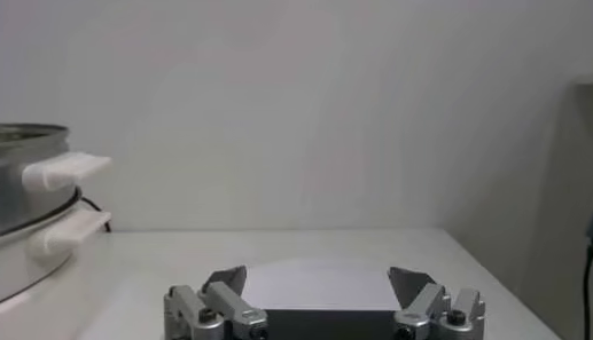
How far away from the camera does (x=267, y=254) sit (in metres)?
0.579

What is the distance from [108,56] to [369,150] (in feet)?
1.512

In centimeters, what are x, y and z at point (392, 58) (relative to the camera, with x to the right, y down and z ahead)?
(15.6, -17.9, 62.2)

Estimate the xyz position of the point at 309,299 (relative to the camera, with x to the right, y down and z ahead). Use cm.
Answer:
(1.5, 15.6, 45.2)

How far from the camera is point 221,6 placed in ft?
1.985

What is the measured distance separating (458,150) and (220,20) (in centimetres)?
44.8

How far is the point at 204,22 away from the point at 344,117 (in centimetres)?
26.9

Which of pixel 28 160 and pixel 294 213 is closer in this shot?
pixel 28 160

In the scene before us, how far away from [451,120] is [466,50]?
0.113 metres

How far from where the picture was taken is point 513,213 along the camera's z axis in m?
0.678

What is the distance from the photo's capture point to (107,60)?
636 millimetres

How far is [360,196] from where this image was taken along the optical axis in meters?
0.667

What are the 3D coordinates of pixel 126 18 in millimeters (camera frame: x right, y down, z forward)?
(-273, -243, 624)

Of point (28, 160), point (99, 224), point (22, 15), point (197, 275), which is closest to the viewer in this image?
point (28, 160)

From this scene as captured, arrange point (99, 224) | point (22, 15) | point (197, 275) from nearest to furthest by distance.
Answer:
1. point (99, 224)
2. point (197, 275)
3. point (22, 15)

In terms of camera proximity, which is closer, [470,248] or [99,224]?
[99,224]

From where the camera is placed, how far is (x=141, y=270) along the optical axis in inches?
21.08

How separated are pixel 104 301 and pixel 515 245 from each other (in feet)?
2.239

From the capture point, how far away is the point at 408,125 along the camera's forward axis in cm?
64.3

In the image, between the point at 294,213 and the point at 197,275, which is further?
the point at 294,213

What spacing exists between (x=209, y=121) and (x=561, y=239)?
672mm

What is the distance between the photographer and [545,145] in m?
0.653

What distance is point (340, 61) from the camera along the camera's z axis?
24.47 inches
